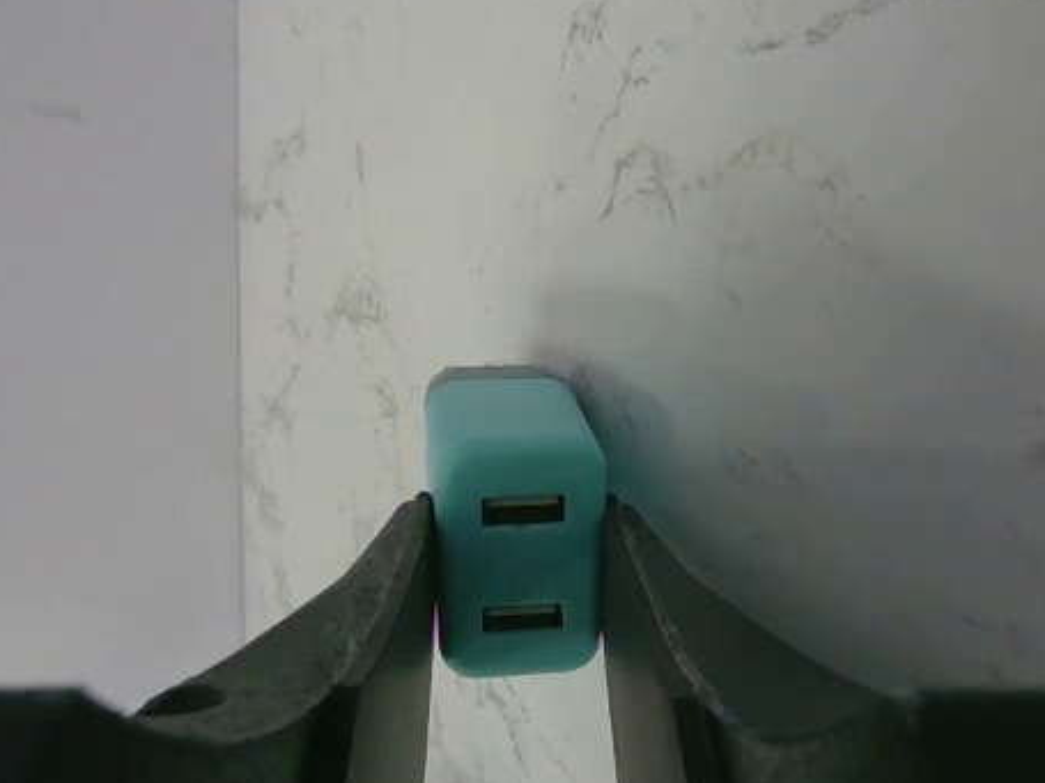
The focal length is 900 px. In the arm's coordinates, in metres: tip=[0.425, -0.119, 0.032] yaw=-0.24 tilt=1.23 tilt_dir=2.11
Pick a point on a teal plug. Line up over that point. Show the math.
Teal plug: at (515, 444)
Where the gripper would land: (628, 505)
Gap right in the picture ≈ 0.012 m, ignoring height (the point only appears left of the landing spot because of the viewpoint)
Gap up in the picture ≈ 0.015 m
Picture right, in the arm's axes = (cos(yaw), sin(yaw)) = (cos(-0.24), sin(-0.24)) = (0.971, -0.238)
Picture up, in the arm's axes = (-sin(yaw), cos(yaw)) = (0.238, 0.971)
Move = gap right * picture right + gap up * picture up = 0.012 * (0.971, -0.238) + 0.015 * (0.238, 0.971) = (0.015, 0.012) m
New position = tip + move = (0.425, -0.119) + (0.015, 0.012) = (0.440, -0.107) m
Distance to move = sqrt(0.015^2 + 0.012^2) = 0.019 m
Lined up before moving (within 0.02 m)? 0.019 < 0.02, so yes
